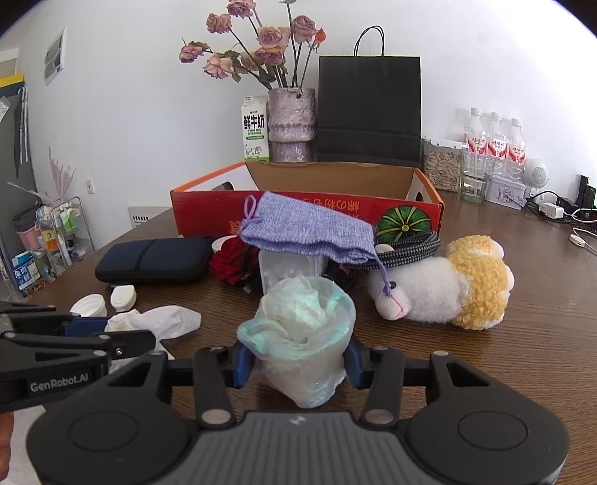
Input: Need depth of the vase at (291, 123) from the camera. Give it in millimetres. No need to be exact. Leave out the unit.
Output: 637
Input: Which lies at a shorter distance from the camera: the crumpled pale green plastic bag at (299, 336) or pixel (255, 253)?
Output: crumpled pale green plastic bag at (299, 336)
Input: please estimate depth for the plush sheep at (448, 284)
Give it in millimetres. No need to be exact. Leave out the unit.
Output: 179
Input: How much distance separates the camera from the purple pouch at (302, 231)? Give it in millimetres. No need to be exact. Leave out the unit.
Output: 191
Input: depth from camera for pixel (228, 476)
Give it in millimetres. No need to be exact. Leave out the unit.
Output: 38
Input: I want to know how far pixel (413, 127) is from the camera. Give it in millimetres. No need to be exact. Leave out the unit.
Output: 543
